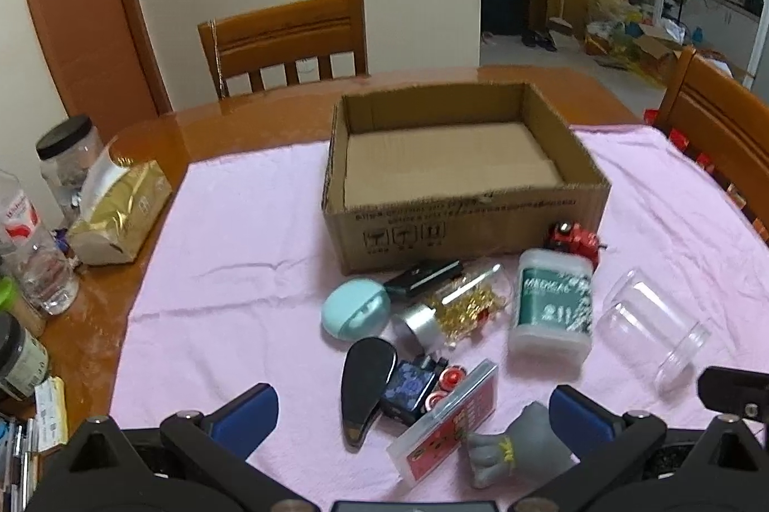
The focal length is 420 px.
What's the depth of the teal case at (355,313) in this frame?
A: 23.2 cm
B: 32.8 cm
B: 32.8 cm
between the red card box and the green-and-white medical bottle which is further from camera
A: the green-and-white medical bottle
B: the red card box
A: the green-and-white medical bottle
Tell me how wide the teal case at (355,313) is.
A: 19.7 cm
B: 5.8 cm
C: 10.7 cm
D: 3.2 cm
B: 5.8 cm
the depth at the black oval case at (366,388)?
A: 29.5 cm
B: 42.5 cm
A: 29.5 cm
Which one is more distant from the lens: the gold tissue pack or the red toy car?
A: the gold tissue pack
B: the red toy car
A: the gold tissue pack
